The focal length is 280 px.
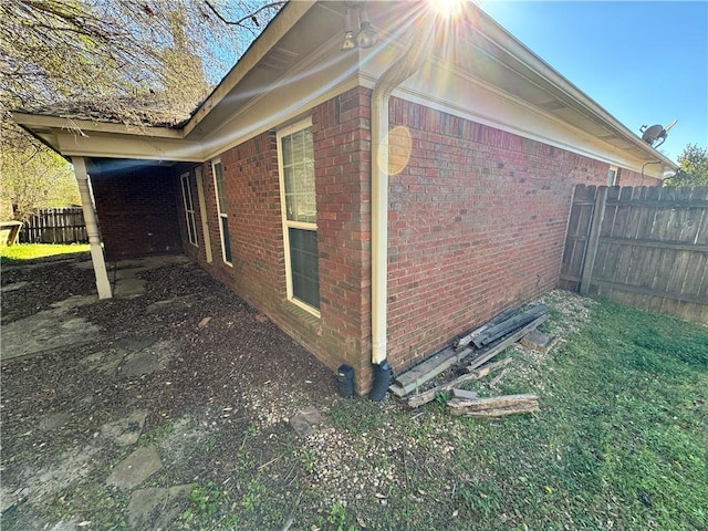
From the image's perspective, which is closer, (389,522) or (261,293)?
(389,522)

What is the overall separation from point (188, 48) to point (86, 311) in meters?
4.39

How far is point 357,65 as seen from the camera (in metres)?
1.97

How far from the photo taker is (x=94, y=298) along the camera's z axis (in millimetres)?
5152

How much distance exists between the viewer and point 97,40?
3244mm

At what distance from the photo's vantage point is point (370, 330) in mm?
2422

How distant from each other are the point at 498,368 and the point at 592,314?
2.66m

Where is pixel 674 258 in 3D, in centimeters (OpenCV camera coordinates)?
(506, -11, 437)

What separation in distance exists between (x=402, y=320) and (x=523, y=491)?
4.61 ft

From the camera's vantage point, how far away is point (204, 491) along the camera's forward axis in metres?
1.75

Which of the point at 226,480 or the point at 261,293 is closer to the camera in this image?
the point at 226,480

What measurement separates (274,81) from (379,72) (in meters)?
1.32

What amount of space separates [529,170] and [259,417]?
451cm

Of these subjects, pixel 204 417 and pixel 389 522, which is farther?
pixel 204 417

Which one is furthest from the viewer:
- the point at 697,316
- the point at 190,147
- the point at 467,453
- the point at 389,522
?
the point at 190,147

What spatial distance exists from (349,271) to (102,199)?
9638mm

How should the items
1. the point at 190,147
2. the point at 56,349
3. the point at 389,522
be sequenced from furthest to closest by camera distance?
the point at 190,147
the point at 56,349
the point at 389,522

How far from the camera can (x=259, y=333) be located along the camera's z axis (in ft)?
12.3

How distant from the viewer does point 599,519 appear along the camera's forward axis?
1601 millimetres

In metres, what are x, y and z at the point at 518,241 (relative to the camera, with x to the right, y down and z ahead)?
(2.43, -0.35, 4.09)

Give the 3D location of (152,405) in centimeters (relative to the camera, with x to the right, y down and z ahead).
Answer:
(-183, 127, 251)

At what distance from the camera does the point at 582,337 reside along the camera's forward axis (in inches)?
144

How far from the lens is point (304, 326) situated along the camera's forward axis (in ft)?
10.6
